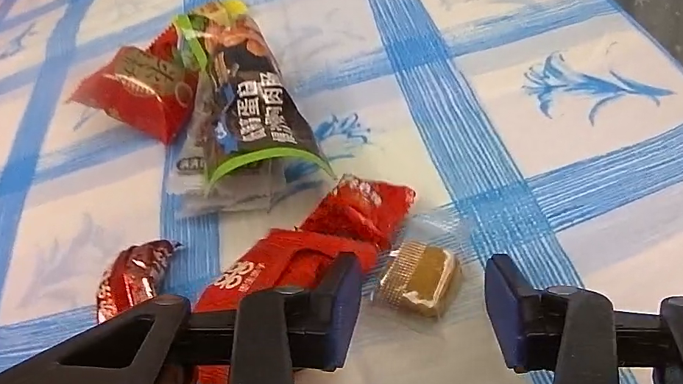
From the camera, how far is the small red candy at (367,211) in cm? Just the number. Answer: 18.7
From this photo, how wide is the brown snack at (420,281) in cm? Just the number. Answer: 2.3
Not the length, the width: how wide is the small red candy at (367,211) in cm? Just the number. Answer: 2.9
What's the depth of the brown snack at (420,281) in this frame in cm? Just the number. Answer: 16.9
